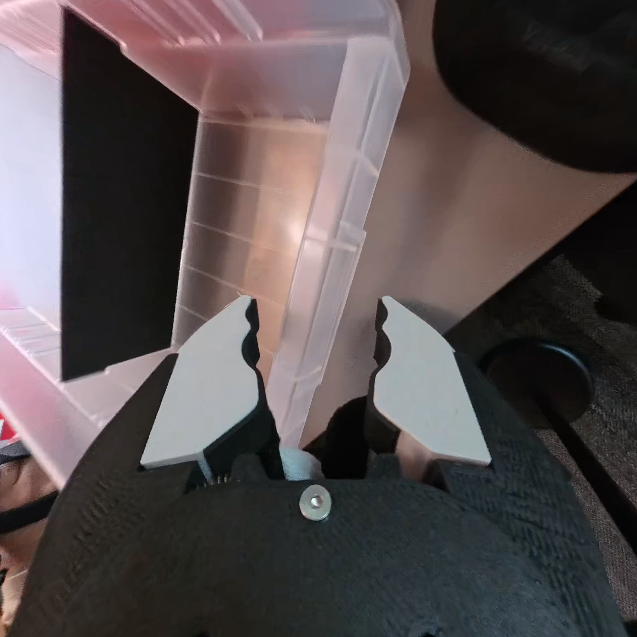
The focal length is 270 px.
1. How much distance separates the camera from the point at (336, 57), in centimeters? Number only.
9.9
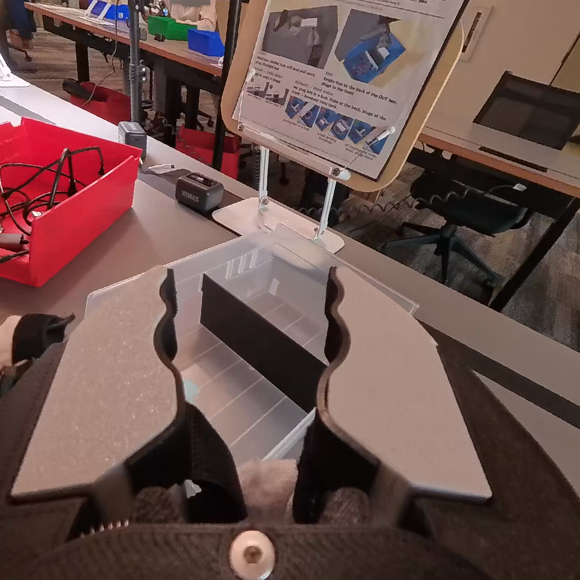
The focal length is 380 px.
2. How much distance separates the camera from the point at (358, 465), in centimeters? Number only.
6.9
